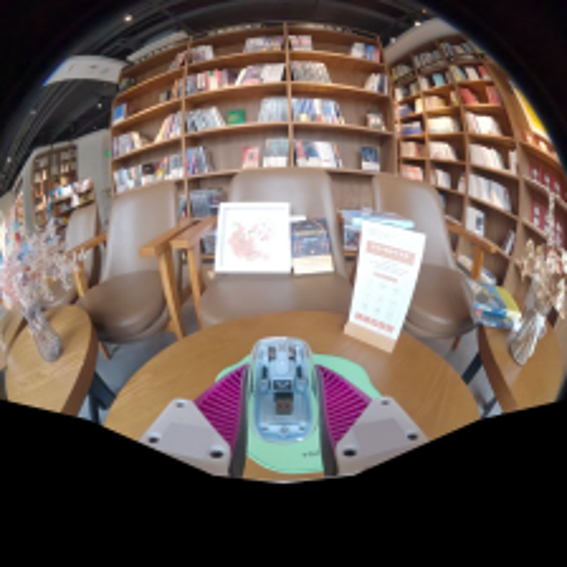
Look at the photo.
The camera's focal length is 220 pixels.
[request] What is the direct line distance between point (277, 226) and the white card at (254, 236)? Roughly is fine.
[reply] Roughly 10 centimeters
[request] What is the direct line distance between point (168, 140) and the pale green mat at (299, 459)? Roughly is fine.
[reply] Roughly 209 centimeters
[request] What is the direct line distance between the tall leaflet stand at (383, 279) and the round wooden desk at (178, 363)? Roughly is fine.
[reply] Roughly 38 centimeters
